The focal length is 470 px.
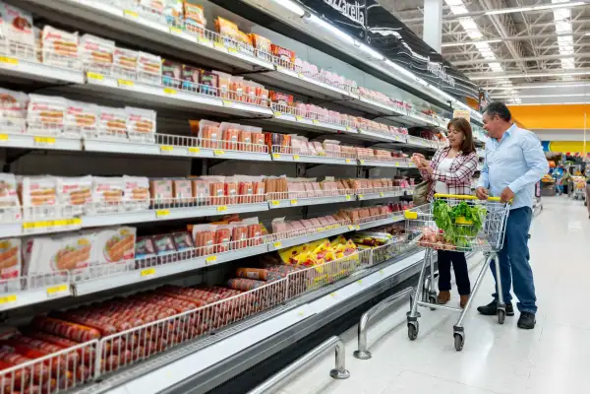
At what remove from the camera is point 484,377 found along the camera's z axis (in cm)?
278

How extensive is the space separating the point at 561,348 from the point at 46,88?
11.9 feet

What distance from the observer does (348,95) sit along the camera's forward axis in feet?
13.6

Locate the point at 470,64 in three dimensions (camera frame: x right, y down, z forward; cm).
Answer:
(761, -573, 2016)

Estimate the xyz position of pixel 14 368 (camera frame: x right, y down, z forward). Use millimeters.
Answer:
(-938, 573, 1554)

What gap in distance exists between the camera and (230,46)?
110 inches

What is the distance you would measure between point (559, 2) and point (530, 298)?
10.0 meters

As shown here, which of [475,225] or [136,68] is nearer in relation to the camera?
[136,68]

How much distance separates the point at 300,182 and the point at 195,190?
1.24 meters

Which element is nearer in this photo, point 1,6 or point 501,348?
point 1,6

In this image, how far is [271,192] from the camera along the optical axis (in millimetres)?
3268

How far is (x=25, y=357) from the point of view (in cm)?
184

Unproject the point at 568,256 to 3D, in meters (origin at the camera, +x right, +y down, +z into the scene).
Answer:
(4.07, 0.88, 6.91)

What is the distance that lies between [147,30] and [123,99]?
0.48 metres

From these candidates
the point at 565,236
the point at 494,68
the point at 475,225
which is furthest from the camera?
the point at 494,68

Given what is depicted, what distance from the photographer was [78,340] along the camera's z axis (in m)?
2.04

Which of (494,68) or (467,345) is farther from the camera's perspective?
(494,68)

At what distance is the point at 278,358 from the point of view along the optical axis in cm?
309

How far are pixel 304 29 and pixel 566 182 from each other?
925 inches

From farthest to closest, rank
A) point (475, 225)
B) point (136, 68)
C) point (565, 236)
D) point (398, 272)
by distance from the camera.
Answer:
point (565, 236)
point (398, 272)
point (475, 225)
point (136, 68)

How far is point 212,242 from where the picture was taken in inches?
110

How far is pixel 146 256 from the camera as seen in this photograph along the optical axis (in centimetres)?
237

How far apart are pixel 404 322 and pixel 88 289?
100.0 inches
